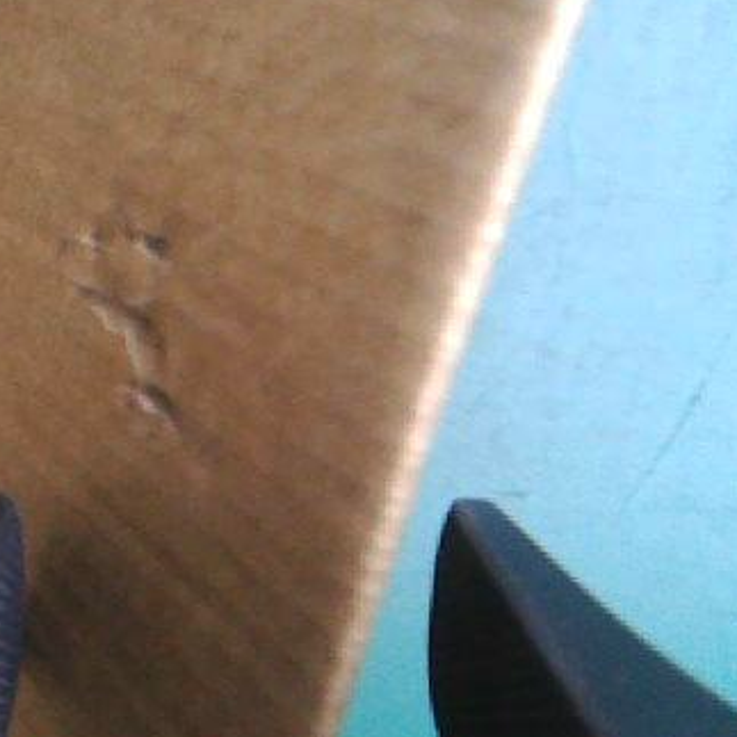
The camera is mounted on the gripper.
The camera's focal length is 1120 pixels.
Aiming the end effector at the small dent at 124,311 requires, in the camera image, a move up.
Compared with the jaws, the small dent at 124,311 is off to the left.
